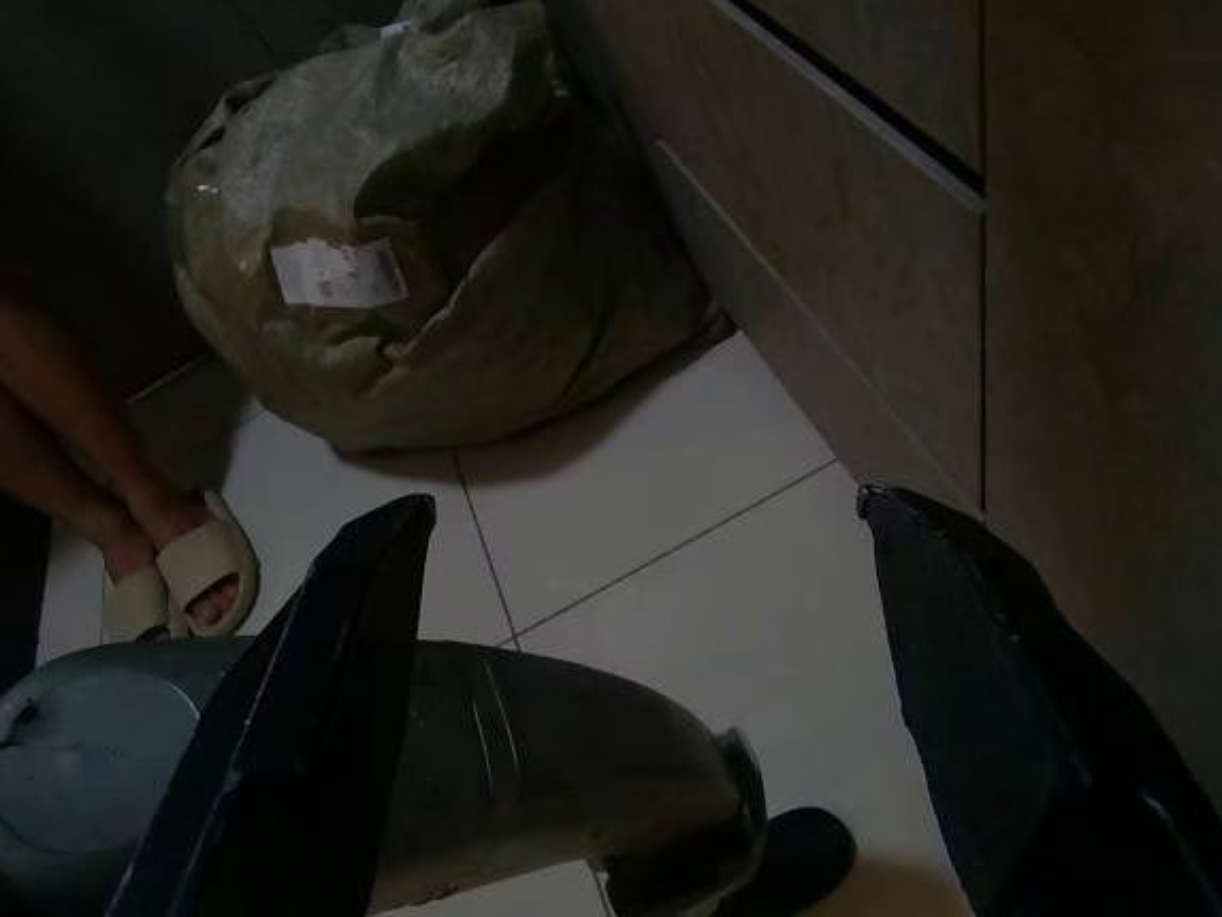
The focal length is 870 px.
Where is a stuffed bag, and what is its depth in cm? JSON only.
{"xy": [433, 214], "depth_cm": 79.1}
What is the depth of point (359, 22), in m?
1.08
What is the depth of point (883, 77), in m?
0.34
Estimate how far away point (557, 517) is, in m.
0.92
